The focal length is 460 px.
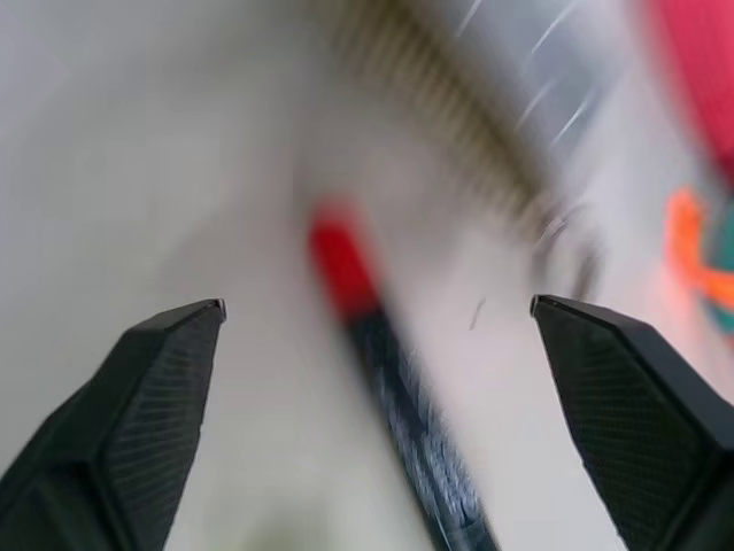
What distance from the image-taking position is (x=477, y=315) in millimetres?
190

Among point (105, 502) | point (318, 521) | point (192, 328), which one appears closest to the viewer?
point (105, 502)

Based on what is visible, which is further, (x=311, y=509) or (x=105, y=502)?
(x=311, y=509)

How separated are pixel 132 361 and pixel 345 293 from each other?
0.097 metres

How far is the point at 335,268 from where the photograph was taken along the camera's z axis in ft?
0.528

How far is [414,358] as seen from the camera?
17.4 cm

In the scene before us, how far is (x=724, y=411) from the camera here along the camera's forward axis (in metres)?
0.060

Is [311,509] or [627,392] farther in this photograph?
[311,509]

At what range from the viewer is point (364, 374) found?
0.513 ft

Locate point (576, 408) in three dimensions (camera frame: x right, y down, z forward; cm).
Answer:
(3.9, 2.5, 8.5)

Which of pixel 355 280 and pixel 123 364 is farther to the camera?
pixel 355 280

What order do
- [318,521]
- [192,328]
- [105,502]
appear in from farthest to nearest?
[318,521] → [192,328] → [105,502]

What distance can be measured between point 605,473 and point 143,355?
77 millimetres

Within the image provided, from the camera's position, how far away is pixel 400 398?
0.157 m

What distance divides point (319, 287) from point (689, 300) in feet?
0.868

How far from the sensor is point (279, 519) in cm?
13.0

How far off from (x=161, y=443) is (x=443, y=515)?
0.380 feet

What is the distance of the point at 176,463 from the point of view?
74 mm

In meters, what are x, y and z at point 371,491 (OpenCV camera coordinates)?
(0.002, 0.072, 0.150)

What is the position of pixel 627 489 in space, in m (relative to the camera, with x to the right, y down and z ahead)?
(0.040, 0.033, 0.070)

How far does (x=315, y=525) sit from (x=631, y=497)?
0.318 ft

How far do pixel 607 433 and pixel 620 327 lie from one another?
0.018 meters

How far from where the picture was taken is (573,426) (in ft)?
0.284
